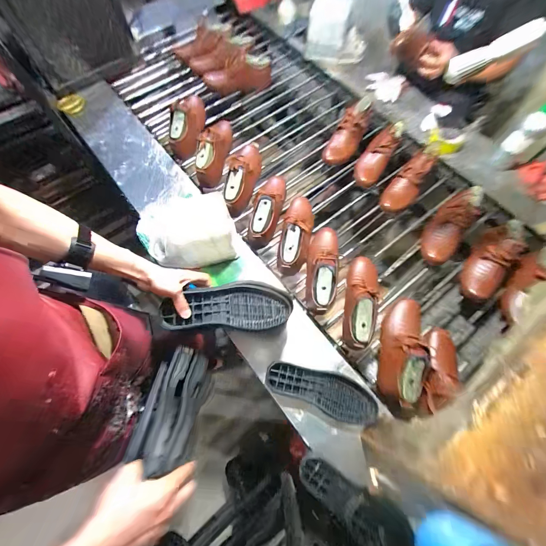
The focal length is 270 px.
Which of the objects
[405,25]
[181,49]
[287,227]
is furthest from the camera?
[181,49]

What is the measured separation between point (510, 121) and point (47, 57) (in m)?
2.513

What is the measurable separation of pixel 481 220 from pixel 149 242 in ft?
3.830

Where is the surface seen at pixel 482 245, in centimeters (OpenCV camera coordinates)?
(66.2, -8.6, 83.8)

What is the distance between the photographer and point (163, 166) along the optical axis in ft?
3.272

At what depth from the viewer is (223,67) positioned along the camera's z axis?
43.66 inches

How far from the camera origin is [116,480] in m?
0.360

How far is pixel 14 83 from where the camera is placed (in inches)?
40.00

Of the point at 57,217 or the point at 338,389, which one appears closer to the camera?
the point at 57,217

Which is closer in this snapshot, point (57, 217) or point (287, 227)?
point (57, 217)

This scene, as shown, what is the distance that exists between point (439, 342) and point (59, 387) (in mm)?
857

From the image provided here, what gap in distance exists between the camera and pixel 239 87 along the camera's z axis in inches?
48.60

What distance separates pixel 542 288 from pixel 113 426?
955 mm

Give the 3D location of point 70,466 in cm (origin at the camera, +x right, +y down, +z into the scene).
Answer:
(-37.2, 35.6, 48.7)

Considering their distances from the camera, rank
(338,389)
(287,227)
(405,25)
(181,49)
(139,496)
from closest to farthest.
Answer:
(139,496) → (338,389) → (287,227) → (405,25) → (181,49)

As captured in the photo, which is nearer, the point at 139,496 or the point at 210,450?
the point at 139,496

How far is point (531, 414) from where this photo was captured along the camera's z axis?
334 millimetres

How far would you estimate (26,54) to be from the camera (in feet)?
3.418

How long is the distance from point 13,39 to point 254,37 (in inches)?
36.66

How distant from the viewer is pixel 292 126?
1300mm

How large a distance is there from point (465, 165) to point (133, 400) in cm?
132.8

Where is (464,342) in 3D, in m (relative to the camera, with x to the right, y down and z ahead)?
(0.648, 0.234, 0.897)

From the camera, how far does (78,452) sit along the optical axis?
1.550 ft
